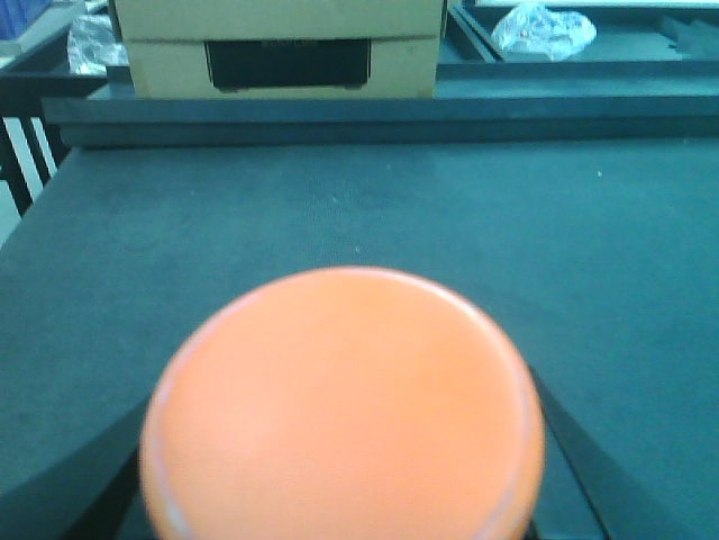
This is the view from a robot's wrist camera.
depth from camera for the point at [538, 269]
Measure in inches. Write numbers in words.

twenty-five inches

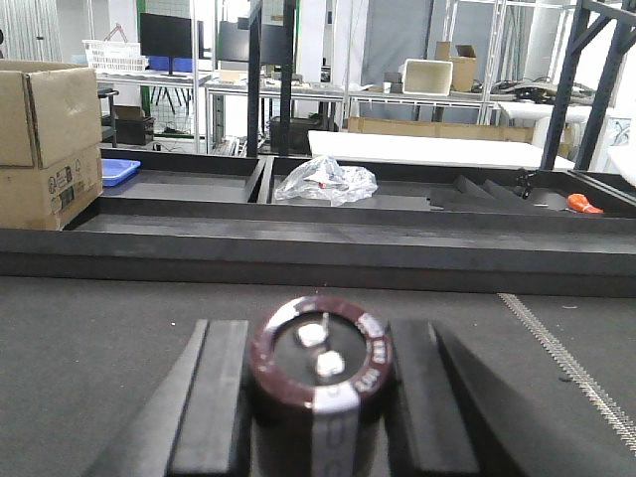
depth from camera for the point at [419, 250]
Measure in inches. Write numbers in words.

twenty-nine inches

